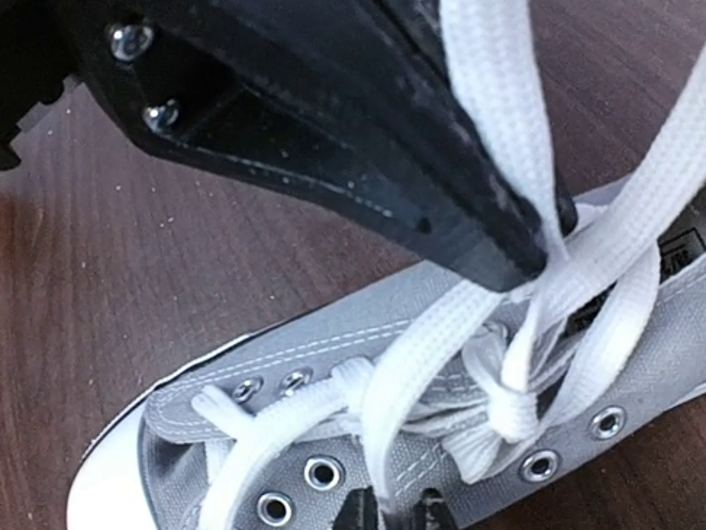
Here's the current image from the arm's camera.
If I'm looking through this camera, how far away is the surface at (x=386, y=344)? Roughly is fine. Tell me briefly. Looks like 110 millimetres.
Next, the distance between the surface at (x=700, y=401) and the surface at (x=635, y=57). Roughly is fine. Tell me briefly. My estimate is 144 millimetres.
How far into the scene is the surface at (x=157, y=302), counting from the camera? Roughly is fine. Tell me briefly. I'd say 213 millimetres.
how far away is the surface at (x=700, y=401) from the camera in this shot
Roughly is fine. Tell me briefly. It's 119 millimetres away.
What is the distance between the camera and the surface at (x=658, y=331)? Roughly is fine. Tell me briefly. The depth is 89 millimetres.
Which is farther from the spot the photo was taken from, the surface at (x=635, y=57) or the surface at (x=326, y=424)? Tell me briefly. The surface at (x=635, y=57), it's more distant.
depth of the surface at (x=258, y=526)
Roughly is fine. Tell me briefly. It's roughly 110 millimetres from the lens.
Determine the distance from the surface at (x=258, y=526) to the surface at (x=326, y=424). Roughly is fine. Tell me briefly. approx 38 millimetres
